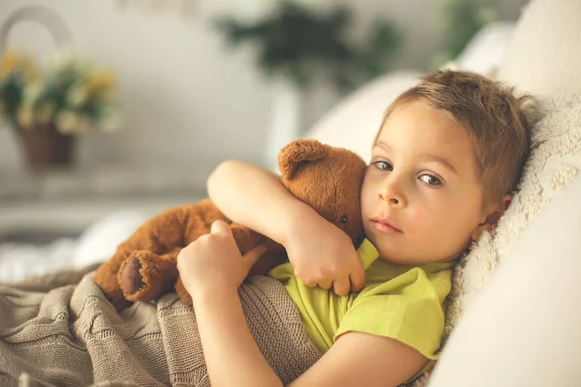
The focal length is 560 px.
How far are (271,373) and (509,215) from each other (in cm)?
39

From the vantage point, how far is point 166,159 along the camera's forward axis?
3369 mm

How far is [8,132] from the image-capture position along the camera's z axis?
124 inches

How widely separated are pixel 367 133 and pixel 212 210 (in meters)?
0.44

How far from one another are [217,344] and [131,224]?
36.7 inches

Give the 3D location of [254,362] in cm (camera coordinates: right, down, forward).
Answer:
(-4, 20, 68)

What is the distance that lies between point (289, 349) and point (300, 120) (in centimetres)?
245

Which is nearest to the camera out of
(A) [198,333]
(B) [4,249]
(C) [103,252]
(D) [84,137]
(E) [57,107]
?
(A) [198,333]

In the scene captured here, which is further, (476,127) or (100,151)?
(100,151)

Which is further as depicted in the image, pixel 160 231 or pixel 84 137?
pixel 84 137

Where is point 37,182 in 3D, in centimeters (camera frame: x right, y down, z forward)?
(-117, -5, 261)

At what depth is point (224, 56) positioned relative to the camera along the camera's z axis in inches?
131

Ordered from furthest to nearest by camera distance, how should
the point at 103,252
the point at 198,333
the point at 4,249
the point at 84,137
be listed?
the point at 84,137, the point at 4,249, the point at 103,252, the point at 198,333

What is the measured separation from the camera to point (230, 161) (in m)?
0.95

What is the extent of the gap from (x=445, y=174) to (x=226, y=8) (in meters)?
2.81

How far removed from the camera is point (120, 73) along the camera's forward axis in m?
3.22

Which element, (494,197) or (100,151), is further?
(100,151)

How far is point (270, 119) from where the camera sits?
3.42 metres

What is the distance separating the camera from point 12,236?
223 cm

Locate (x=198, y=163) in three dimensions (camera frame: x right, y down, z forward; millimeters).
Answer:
(-547, -178, 3350)

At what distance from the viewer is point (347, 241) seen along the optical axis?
77 cm

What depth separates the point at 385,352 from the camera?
679 millimetres

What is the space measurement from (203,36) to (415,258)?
2779mm
